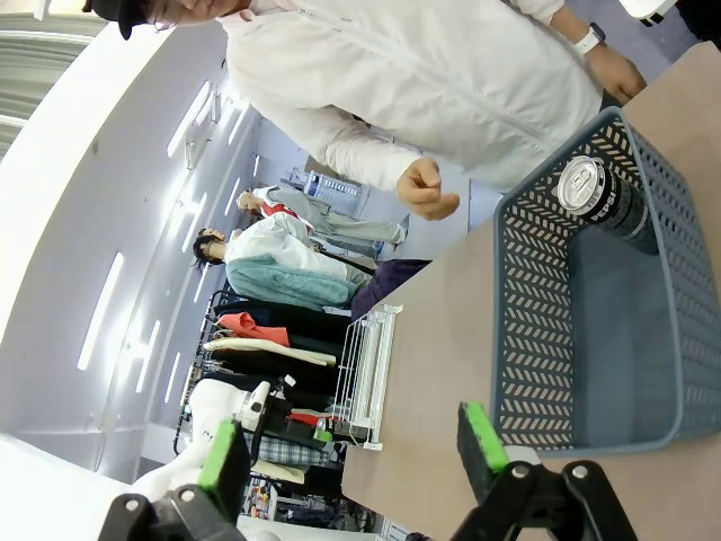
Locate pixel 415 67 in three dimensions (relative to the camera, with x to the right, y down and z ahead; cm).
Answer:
(9.2, -32.7, 55.9)

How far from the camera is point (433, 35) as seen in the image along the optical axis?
526mm

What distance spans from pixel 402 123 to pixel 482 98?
14.1cm

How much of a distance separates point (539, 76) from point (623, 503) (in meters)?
0.61

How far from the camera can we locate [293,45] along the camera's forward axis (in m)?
0.57

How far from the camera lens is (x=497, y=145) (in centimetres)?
65.2

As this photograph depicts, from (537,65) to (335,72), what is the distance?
1.052 feet

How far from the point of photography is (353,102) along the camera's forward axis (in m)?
0.63

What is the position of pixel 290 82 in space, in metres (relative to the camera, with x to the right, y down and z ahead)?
(-0.107, -0.333, 0.623)

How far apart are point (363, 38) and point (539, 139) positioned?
33.4cm

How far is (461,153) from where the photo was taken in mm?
689

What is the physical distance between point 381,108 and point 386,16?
0.16m

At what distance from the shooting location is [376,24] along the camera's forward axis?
0.53m

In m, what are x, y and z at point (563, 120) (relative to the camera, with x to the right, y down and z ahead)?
(0.349, -0.272, 0.587)

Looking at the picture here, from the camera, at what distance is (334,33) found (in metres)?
0.54

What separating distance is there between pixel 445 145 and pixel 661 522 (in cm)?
64.6

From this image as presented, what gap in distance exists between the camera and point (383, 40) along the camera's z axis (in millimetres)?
539

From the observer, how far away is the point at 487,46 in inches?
20.67
